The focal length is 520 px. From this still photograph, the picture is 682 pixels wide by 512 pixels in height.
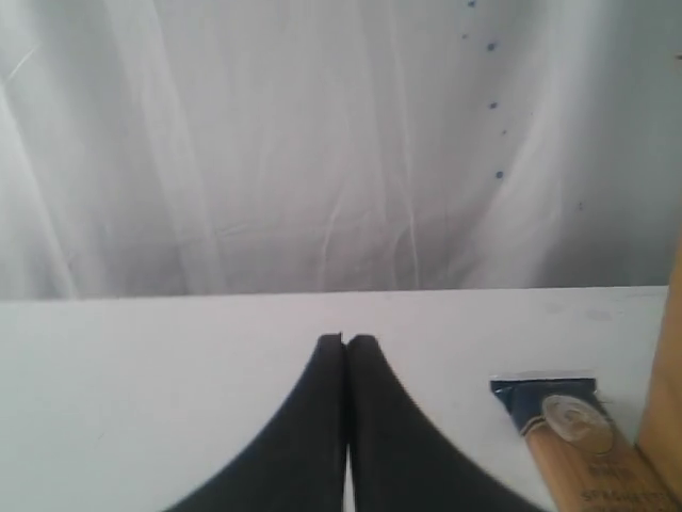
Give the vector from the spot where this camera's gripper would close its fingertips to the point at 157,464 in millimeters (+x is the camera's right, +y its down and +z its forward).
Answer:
(-154, 162, 322)

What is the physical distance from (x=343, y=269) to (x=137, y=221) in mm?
325

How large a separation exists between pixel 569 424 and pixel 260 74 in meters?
0.554

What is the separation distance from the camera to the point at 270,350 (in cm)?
60.7

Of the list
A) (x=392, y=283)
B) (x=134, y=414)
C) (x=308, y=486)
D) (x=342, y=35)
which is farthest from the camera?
(x=392, y=283)

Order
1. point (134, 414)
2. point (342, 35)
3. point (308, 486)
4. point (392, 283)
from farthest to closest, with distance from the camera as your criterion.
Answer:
1. point (392, 283)
2. point (342, 35)
3. point (134, 414)
4. point (308, 486)

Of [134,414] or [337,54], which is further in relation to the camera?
[337,54]

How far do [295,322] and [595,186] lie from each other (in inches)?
18.49

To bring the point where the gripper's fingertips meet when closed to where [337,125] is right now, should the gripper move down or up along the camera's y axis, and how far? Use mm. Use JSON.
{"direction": "up", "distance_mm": 184}

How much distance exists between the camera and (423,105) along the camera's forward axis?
0.734 metres

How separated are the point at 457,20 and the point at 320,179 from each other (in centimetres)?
28.4

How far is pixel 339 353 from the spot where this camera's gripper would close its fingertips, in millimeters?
18

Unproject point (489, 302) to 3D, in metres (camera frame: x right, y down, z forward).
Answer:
(0.204, 0.095, 0.715)

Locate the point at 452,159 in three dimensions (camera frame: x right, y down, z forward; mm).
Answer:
(164, -106, 764)

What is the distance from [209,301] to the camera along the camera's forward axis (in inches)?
29.04

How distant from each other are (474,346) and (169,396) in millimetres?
337

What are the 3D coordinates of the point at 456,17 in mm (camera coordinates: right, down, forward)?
(152, -280, 689)

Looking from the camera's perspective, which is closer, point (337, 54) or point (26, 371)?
point (26, 371)

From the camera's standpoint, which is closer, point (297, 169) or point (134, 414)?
point (134, 414)

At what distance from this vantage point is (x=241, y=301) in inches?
28.96

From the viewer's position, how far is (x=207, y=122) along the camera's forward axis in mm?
745

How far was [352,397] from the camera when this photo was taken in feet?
0.293

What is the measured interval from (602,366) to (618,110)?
0.358 m

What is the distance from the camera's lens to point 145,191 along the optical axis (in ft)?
2.584

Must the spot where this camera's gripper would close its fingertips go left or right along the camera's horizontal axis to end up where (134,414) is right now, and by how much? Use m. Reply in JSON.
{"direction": "left", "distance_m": 0.197}

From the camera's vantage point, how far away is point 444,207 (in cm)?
79.4

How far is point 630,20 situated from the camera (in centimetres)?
67.6
